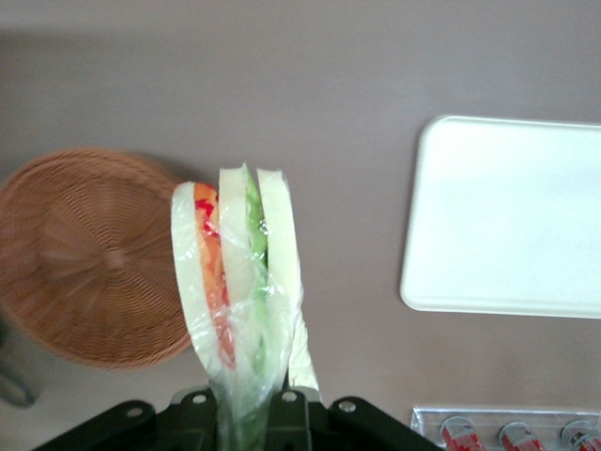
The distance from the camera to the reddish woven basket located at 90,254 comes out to 49.3cm.
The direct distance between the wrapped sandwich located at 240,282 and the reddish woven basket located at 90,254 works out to 44.9cm.
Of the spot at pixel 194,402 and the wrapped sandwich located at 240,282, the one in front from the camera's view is the spot at pixel 194,402.
